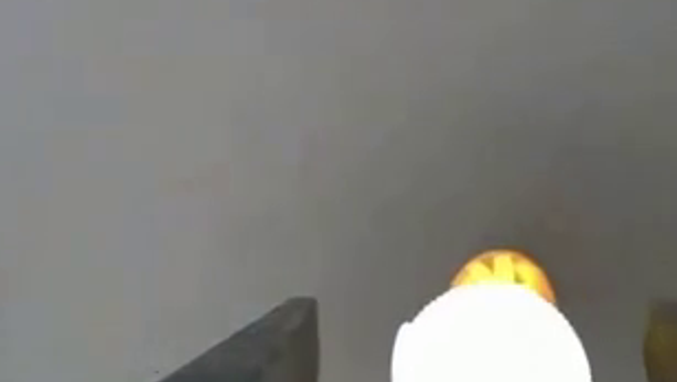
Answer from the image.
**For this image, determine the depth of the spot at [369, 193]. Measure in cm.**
It's roughly 15.9 centimetres from the lens.

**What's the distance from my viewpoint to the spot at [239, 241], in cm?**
Approximately 16.6 centimetres.

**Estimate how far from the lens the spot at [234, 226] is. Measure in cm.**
Maybe 16.6 centimetres.

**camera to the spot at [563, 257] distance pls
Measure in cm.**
Depth: 15.2 centimetres.

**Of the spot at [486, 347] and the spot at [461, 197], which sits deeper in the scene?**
The spot at [461, 197] lies farther out.

